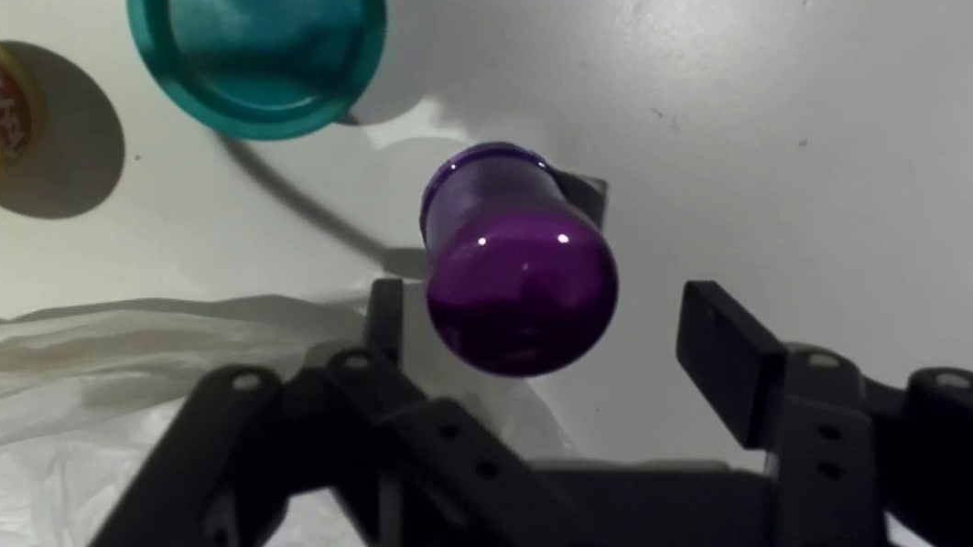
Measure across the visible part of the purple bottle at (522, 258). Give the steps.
Physical size ≈ 4.1 cm
Endpoints: (428, 265), (612, 253)
Size in the image = √((612 − 428)² + (265 − 253)²) = 184 px
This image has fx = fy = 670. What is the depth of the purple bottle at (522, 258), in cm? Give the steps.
Depth = focal length × physical size ÷ size in the image = 670 × 4.1 ÷ 184 = 14.9 cm
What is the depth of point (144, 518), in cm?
8.4
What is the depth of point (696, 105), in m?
0.197
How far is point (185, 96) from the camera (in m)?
0.135
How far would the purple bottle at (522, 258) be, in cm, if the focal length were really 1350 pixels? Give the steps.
Depth = focal length × physical size ÷ size in the image = 1350 × 4.1 ÷ 184 = 30.1 cm
